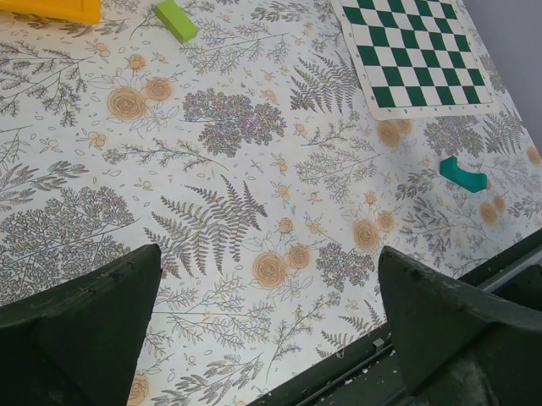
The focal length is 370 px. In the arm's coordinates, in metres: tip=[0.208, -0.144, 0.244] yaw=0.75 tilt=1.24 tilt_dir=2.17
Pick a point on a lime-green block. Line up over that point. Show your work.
Lime-green block: at (184, 30)
Where the gripper would land: (169, 298)
Gap right in the picture ≈ -0.015 m (measured parallel to the ground, though from here the point appears right of the landing spot)
Gap up in the picture ≈ 0.312 m
Picture right, in the arm's axes = (cos(yaw), sin(yaw)) = (cos(0.75), sin(0.75)) = (0.732, 0.682)
Picture up, in the arm's axes = (-sin(yaw), cos(yaw)) = (-0.682, 0.732)
Move = gap right * picture right + gap up * picture up = -0.015 * (0.732, 0.682) + 0.312 * (-0.682, 0.732) = (-0.224, 0.218) m
New position = tip + move = (0.208, -0.144) + (-0.224, 0.218) = (-0.016, 0.074) m
Length of the move = sqrt((-0.224)^2 + 0.218^2) = 0.313 m
Lined up before moving (within 0.02 m)? 0.313 >= 0.02, so no
